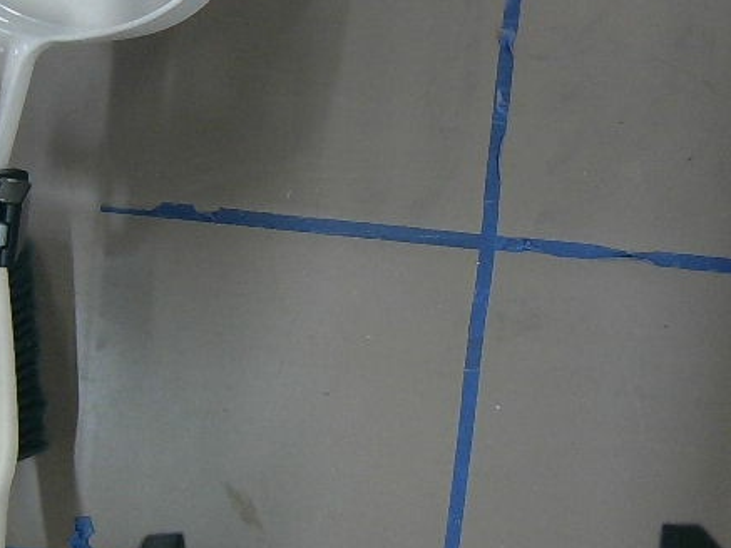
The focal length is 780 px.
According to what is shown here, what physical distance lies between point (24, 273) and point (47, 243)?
2.4 centimetres

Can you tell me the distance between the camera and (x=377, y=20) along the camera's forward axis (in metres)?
0.490

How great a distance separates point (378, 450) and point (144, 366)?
0.163 meters

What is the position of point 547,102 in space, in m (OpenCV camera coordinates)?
(0.116, -0.109, 0.496)

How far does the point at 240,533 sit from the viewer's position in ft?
1.703

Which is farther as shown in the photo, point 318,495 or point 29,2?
point 318,495

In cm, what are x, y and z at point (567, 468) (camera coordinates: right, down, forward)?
(13.4, 12.9, 51.8)

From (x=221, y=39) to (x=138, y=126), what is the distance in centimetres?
7.7

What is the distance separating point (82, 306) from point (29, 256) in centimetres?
4.7

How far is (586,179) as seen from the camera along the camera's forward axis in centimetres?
50.1

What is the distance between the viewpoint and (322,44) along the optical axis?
49.1cm

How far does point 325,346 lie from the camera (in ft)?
1.668

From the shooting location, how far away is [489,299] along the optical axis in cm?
50.7

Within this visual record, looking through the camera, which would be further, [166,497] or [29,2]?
[166,497]

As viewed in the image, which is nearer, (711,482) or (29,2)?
(29,2)

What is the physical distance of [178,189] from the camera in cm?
49.8

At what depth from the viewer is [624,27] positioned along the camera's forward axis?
49.2 centimetres

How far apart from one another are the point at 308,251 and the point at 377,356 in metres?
0.082

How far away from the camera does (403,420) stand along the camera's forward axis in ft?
1.685

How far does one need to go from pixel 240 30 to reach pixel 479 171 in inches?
6.92

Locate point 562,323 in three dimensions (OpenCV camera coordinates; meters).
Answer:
(0.129, 0.032, 0.509)
